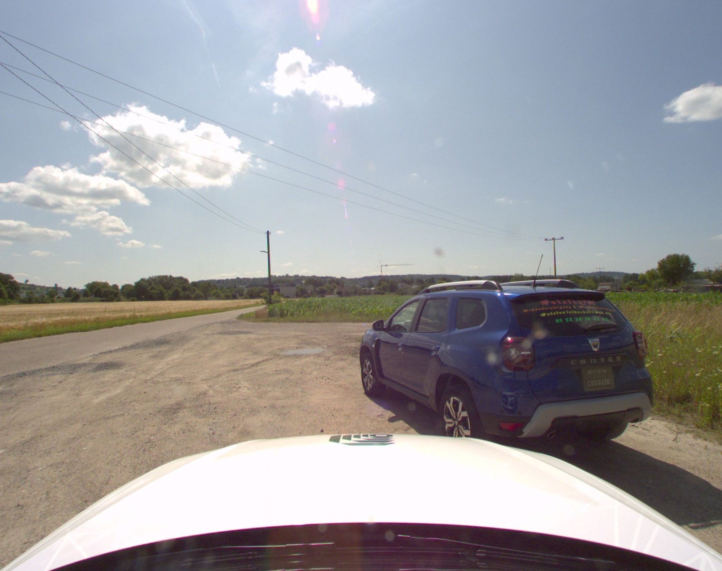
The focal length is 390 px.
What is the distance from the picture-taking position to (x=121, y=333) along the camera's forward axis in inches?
657

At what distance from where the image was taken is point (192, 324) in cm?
2219

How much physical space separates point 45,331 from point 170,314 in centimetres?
1564

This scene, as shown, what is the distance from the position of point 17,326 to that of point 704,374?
71.9ft

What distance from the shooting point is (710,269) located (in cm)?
6414

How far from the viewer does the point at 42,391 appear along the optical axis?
21.2ft

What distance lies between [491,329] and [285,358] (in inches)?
280

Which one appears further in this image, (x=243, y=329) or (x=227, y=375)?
(x=243, y=329)

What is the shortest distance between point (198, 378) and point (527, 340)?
21.2 ft

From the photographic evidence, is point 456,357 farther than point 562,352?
Yes

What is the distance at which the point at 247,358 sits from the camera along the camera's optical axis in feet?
32.2

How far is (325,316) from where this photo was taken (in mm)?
22587

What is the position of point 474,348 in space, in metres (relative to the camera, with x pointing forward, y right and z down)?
(3.52, 1.02, 0.56)

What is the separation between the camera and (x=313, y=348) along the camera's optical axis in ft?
38.2

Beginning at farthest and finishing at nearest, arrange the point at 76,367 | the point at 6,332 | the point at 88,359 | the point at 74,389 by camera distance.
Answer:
the point at 6,332 → the point at 88,359 → the point at 76,367 → the point at 74,389

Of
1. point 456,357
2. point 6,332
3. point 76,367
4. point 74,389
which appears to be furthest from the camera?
point 6,332

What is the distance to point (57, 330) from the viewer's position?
16.5 metres

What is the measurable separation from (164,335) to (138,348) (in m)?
4.68

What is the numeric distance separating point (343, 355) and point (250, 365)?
7.65ft

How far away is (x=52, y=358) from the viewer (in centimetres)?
1001

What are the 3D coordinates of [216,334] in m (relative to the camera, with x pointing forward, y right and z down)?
(15.95, -5.98, 1.98)

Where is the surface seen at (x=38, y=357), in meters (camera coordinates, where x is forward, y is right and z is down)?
(10.20, -8.56, 1.87)

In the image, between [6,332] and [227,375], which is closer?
[227,375]
